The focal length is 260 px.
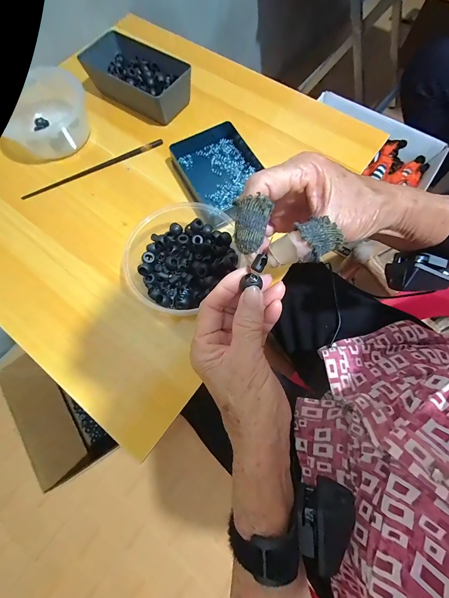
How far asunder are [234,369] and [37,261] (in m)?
0.35

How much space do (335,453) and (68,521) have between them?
0.77 m

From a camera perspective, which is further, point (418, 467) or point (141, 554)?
point (141, 554)

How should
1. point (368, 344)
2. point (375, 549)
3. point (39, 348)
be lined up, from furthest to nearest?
1. point (368, 344)
2. point (39, 348)
3. point (375, 549)

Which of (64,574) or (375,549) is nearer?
(375,549)

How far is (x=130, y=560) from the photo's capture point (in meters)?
0.64

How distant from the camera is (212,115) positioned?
1.463 ft

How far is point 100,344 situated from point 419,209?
1.200 feet

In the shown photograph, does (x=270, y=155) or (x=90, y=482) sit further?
(x=90, y=482)

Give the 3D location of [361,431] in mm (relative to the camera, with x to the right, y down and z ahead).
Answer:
(144, 140, 271)

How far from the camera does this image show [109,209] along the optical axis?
0.39 metres

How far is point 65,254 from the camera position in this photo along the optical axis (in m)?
0.37

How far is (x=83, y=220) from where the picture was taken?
1.263 feet

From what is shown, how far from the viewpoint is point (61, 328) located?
334 mm

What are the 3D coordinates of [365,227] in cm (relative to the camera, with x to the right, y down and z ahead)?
(10.3, -5.2, 18.7)

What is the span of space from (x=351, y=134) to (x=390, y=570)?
0.53m

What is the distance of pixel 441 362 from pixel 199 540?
730 mm

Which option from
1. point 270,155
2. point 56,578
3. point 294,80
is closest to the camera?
point 270,155

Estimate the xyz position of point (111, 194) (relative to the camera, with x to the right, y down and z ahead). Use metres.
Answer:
(-0.176, -0.162, 0.400)

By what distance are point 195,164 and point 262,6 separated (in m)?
1.35

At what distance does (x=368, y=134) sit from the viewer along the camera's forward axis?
1.346 ft

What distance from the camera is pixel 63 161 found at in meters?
0.42

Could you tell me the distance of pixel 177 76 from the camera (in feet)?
1.40
